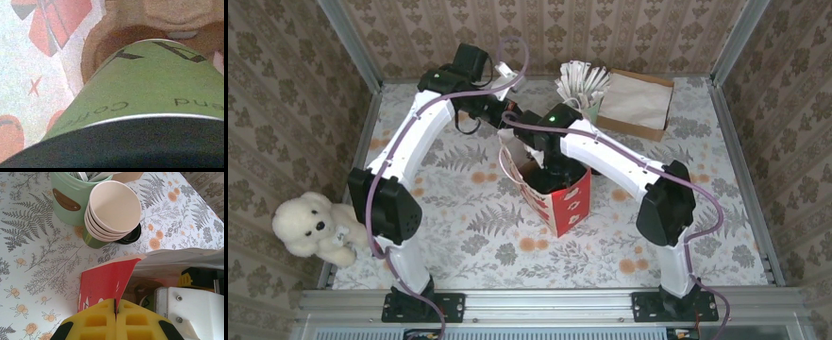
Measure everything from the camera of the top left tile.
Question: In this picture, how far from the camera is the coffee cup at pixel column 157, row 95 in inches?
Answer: 3.0 in

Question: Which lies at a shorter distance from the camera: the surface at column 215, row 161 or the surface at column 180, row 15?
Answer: the surface at column 215, row 161

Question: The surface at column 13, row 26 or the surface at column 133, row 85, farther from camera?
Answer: the surface at column 13, row 26

